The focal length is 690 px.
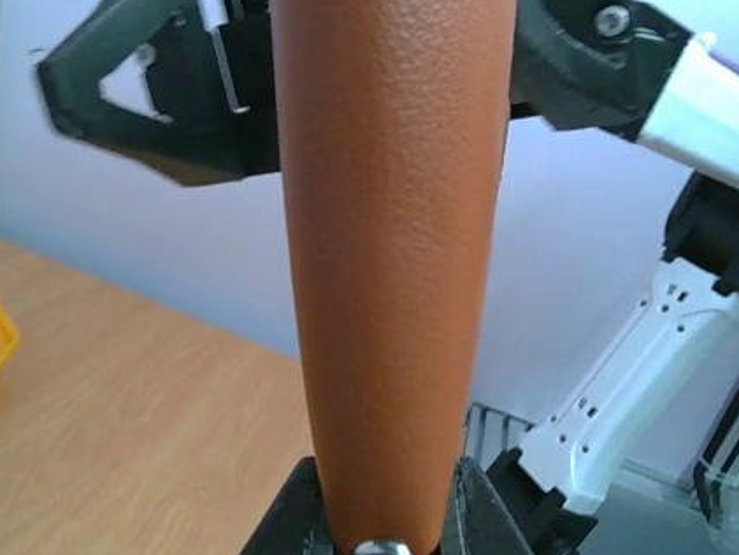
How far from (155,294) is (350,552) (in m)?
0.869

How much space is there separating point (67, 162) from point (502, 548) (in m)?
0.907

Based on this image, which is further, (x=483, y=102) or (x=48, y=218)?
(x=48, y=218)

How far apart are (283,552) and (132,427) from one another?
637mm

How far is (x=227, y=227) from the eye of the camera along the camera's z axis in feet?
2.766

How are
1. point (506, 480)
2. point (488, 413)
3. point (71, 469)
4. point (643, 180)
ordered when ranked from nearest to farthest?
point (506, 480)
point (71, 469)
point (643, 180)
point (488, 413)

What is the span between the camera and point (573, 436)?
1.639 ft

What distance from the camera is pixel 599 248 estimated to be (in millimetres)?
765

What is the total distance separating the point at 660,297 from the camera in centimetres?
48.6

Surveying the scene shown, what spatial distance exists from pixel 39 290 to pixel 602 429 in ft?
2.112

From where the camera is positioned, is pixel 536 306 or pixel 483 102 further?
pixel 536 306

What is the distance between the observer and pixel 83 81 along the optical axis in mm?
144

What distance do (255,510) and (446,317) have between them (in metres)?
0.594

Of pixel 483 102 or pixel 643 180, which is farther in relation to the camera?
pixel 643 180

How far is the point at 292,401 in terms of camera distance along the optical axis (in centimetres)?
76.4

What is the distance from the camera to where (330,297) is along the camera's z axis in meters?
0.060

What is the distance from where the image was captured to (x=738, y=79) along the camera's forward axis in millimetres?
352

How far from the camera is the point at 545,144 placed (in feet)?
2.407

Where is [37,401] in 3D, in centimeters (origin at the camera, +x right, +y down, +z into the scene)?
(-31.0, 11.5, 65.0)

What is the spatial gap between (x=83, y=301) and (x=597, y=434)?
0.603 m

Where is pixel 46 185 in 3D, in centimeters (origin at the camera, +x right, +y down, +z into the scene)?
(-41.6, -11.9, 88.4)

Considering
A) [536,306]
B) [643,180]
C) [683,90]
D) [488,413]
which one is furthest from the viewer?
[488,413]

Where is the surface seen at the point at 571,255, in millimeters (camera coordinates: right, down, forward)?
(229, -25, 775)
